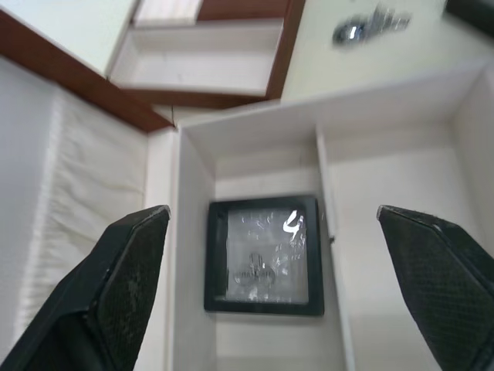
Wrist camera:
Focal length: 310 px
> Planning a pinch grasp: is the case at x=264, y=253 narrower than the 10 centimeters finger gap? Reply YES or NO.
YES
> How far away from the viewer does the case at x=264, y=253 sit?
Close to 19.2 centimeters.
